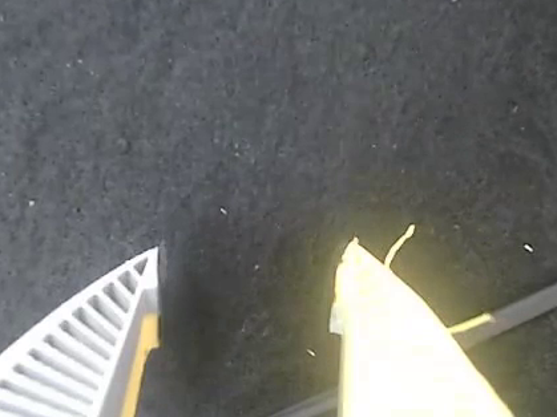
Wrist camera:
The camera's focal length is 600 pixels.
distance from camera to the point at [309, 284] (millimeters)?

134 mm

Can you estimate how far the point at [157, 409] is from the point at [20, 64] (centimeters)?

8.2 cm

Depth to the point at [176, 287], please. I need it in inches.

5.2 in

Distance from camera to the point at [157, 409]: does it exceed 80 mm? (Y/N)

Y

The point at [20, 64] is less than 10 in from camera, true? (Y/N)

Y

